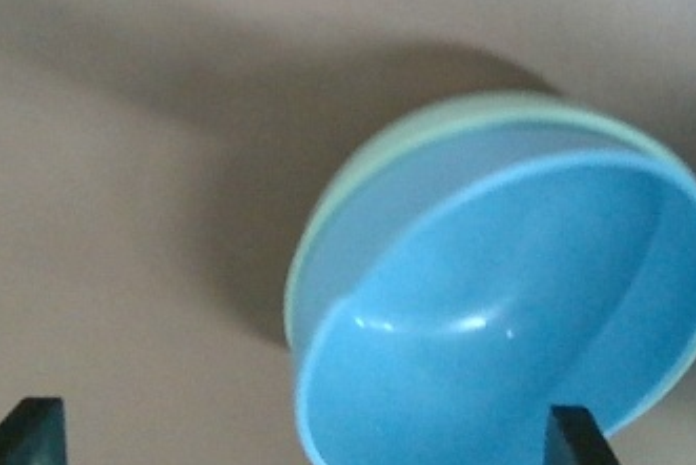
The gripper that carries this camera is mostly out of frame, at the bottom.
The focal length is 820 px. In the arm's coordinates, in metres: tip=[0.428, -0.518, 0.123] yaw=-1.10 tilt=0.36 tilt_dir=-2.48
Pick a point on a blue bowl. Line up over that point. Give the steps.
Blue bowl: pixel (512, 257)
Spot straight below the gripper: (299, 166)
Error right in the picture ≈ 0.072 m
Error up in the picture ≈ -0.035 m
Picture right, in the arm's axes = (cos(yaw), sin(yaw)) = (cos(-1.10), sin(-1.10)) = (0.454, -0.891)
Picture up, in the arm's axes = (-sin(yaw), cos(yaw)) = (0.891, 0.454)
Move = error right × picture right + error up × picture up = 0.072 × (0.454, -0.891) + (-0.035) × (0.891, 0.454) = (0.002, -0.080) m
Goal = tip + move = (0.428, -0.518) + (0.002, -0.080) = (0.430, -0.598) m
Distance to move = √(0.002² + (-0.080)²) = 0.080 m
Lined up before the move (within 0.02 m)? 0.080 ≥ 0.02, so no
